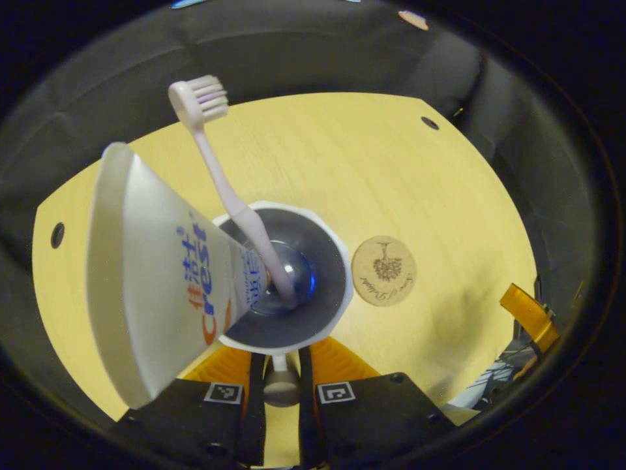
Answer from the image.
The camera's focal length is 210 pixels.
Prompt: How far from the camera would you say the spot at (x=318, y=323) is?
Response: about 10.3 centimeters

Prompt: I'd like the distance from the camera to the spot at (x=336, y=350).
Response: about 9.9 centimeters

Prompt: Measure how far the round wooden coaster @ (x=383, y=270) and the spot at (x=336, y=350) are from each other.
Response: about 16.8 centimeters

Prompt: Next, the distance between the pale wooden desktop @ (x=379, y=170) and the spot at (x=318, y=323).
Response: about 28.4 centimeters

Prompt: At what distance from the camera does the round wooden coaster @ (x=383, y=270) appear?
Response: about 24.8 centimeters

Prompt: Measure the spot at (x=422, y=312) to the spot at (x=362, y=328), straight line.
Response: about 9.5 centimeters

